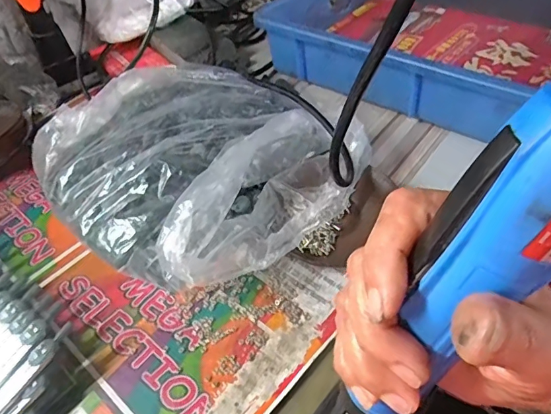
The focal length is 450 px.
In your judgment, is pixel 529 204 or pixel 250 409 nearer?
pixel 529 204

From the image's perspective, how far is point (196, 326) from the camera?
1.134 ft

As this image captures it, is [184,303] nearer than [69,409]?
No

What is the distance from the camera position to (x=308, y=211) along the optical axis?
386mm

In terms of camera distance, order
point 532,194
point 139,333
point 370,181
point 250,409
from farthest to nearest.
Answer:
1. point 370,181
2. point 139,333
3. point 250,409
4. point 532,194

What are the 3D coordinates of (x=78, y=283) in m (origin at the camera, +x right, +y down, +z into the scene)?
(-0.168, 0.065, 0.387)

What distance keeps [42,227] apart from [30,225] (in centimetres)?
1.5

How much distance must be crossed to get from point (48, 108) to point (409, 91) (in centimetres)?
44.2

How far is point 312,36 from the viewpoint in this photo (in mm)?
508

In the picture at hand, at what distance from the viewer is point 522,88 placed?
387 millimetres

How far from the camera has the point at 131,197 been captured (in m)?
0.395

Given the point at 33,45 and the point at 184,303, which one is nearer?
the point at 184,303

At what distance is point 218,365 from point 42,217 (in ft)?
0.816

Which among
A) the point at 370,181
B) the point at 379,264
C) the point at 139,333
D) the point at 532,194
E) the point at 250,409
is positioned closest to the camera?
the point at 532,194

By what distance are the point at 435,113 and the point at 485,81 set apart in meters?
0.077

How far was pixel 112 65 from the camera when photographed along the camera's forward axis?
0.645m

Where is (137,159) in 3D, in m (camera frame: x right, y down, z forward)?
(-0.125, -0.043, 0.409)

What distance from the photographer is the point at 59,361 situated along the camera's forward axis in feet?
1.110

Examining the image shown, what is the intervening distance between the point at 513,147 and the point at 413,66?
34.8 centimetres

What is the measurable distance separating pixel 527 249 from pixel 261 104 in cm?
37.3

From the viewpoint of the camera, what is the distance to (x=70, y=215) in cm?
41.2

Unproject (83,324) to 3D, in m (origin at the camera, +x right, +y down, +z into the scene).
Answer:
(-0.152, 0.093, 0.358)

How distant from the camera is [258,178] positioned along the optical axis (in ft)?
1.392
